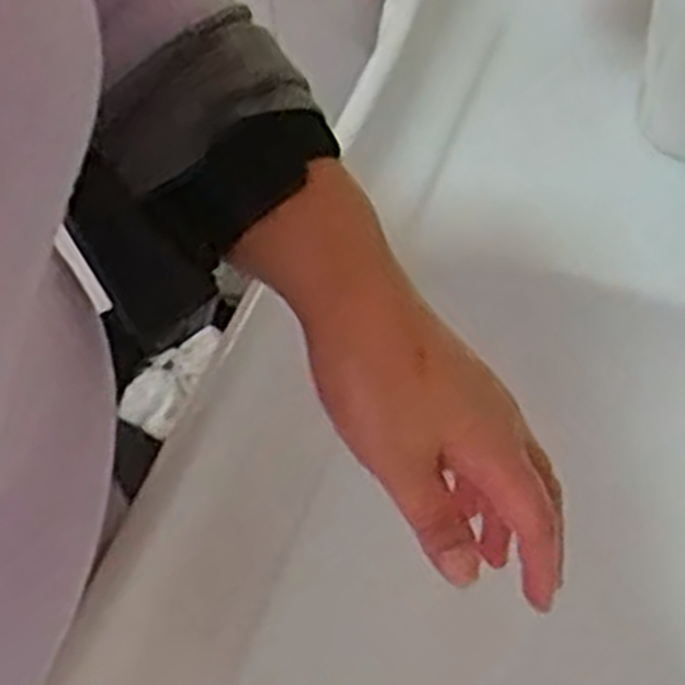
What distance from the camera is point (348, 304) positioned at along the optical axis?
1.260 ft

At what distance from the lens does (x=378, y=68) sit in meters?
0.71

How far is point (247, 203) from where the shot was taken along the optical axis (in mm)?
419

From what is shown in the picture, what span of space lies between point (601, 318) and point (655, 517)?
123 millimetres

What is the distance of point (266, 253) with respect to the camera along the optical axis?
0.40 m

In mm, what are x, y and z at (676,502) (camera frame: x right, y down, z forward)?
(191, 92, 605)

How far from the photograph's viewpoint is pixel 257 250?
15.73 inches

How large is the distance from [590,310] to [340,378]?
300 mm

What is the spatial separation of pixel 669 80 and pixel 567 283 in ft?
0.43

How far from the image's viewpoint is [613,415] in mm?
640

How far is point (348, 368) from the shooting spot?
0.39 metres

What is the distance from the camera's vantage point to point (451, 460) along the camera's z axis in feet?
1.28

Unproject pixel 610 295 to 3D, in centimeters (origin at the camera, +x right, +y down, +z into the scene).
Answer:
(15.9, -2.8, 63.5)

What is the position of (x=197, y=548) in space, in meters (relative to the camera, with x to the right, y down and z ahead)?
(-0.065, 0.093, 0.495)

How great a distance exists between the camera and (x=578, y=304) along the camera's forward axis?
2.164 feet
